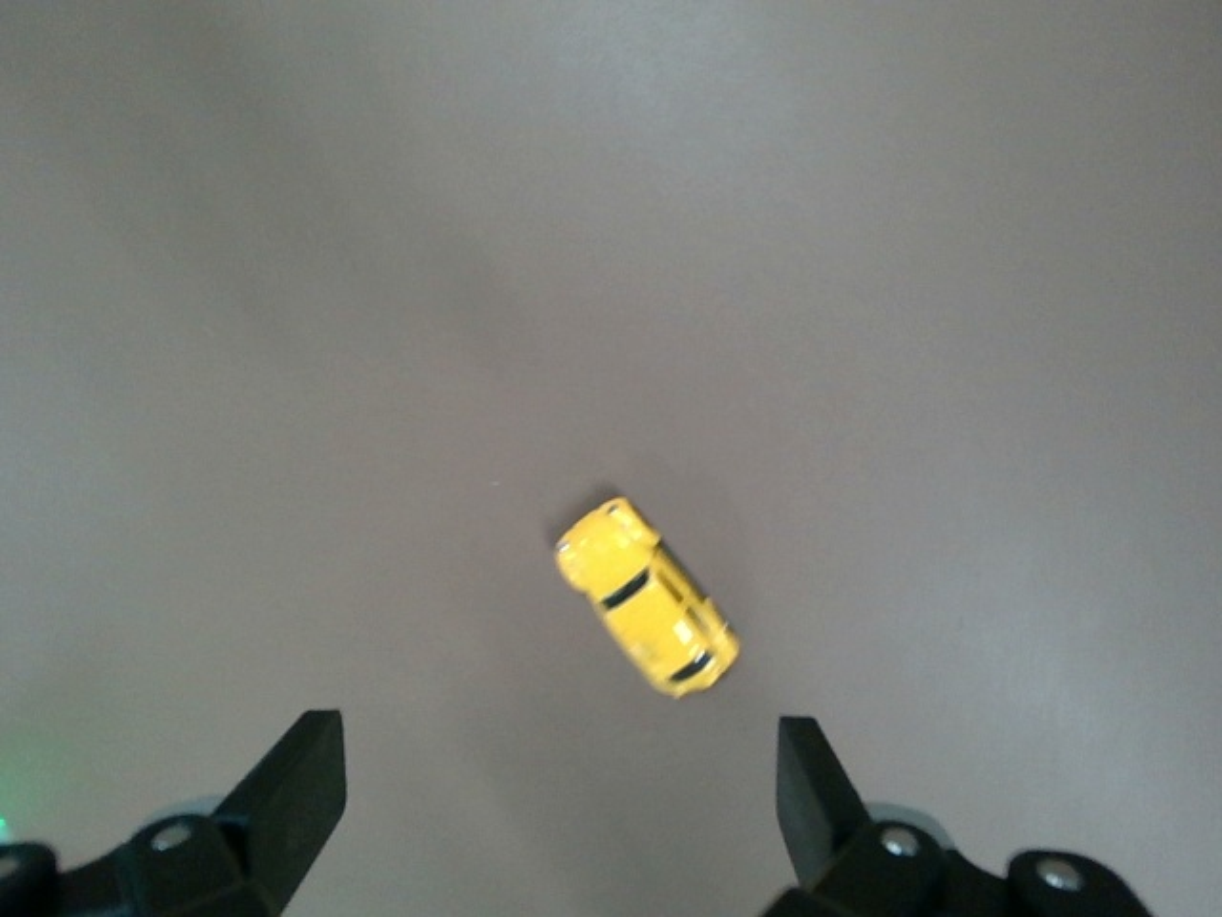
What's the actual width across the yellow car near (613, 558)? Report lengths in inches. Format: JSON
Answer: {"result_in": 2}
